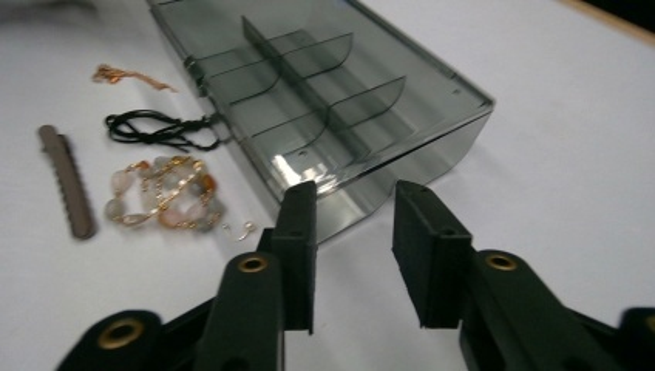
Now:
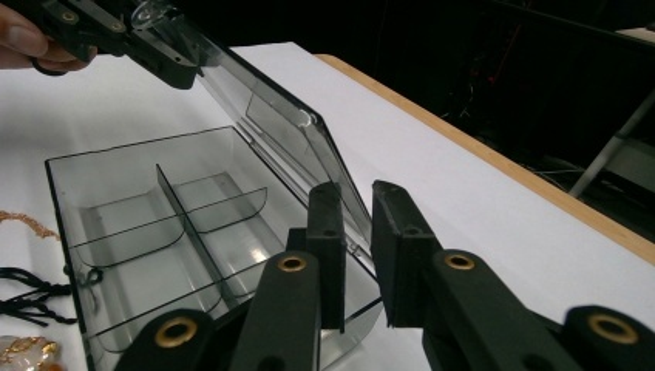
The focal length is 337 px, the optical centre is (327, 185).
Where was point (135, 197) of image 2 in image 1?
[225, 54]
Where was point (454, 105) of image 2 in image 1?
out of view
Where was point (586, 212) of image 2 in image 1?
out of view
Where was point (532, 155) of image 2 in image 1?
hidden
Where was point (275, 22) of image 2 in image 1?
out of view
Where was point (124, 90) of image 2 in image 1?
out of view
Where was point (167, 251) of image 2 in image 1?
[265, 96]
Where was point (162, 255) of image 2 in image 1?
[265, 100]
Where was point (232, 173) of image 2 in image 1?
[309, 31]
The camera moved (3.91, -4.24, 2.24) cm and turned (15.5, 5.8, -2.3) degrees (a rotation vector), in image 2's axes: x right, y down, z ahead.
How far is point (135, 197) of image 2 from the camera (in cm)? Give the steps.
Same point in image 1: (225, 54)
Lens distortion: small
With the camera's turn undone = (225, 54) rotated by (-15.5, -5.8, 2.3) degrees = (198, 144)
Parallax in x = 198 − 135 = 63 px
Pixels from centre = 198 − 327 = -129 px
Depth = (focal length × move right − pixels from centre × move ahead) ÷ parallax = (337 × 3.91 − (-129) × 2.24) ÷ 63 = (1317.67 − (-288.96)) ÷ 63 = 1606.63 ÷ 63 = 25.5 cm
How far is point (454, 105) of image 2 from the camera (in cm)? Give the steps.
Same point in image 1: out of view, so can't triangulate
Depth ≈ 181.1 cm
